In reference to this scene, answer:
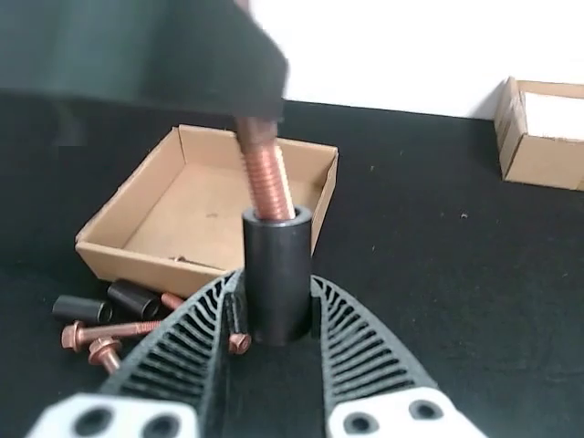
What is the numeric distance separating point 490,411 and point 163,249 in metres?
0.261

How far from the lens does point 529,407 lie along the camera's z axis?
24.7 cm

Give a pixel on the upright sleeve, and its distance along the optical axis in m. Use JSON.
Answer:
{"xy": [274, 270], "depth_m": 0.113}

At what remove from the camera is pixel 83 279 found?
32.7cm

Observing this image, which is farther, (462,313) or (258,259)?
(462,313)

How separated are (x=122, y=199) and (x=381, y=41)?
12.63 inches

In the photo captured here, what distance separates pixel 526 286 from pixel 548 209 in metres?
0.103

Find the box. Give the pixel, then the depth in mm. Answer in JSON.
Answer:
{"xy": [209, 205], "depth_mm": 378}

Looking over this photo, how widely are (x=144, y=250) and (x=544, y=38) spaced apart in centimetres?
43.9

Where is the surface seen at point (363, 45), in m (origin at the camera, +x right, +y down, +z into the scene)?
(0.070, -0.196, 0.465)

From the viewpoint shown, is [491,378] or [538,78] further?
[538,78]

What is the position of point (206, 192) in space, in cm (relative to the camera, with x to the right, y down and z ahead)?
(-9.0, -2.6, 39.1)

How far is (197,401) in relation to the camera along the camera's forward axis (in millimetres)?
82

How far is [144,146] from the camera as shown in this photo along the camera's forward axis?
46.0cm

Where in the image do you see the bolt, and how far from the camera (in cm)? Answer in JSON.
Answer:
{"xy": [265, 179], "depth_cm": 10.8}

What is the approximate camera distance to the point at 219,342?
9.8 centimetres

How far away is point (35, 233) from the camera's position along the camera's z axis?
0.365 meters

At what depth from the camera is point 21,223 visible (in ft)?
1.229

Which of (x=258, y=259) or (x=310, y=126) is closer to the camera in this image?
(x=258, y=259)

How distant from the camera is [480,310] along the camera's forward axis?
0.976ft
